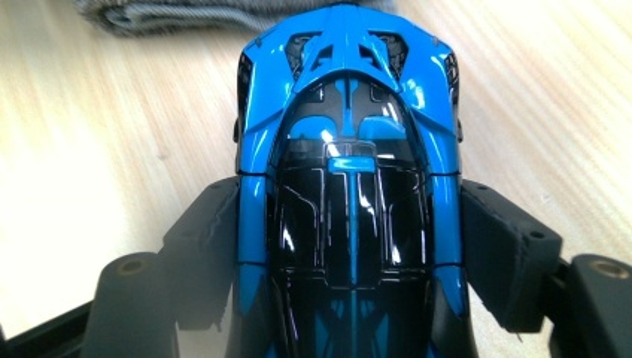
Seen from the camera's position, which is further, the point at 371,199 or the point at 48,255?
the point at 48,255

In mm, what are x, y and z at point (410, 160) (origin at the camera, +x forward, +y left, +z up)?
(80, -24, 5)

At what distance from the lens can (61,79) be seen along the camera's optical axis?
0.514 ft

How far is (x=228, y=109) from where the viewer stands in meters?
0.148

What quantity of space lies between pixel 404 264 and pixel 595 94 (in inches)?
5.49

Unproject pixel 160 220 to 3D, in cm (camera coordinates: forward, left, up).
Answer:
(13.4, 6.4, -1.7)

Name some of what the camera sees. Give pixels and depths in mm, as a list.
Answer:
- car (351,149): 80 mm

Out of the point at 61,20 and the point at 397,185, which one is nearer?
the point at 397,185

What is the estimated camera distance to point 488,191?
8.3 cm

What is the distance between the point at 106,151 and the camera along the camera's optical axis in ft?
0.473

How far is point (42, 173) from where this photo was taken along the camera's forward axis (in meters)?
0.142

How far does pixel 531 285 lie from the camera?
2.52 inches

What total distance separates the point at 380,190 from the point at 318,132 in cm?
2.1

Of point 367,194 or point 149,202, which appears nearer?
point 367,194

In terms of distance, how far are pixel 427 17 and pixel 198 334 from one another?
17.1 centimetres

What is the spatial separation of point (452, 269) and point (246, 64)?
0.245 ft

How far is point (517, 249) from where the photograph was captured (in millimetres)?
64

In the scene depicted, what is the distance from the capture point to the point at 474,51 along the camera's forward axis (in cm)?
15.4
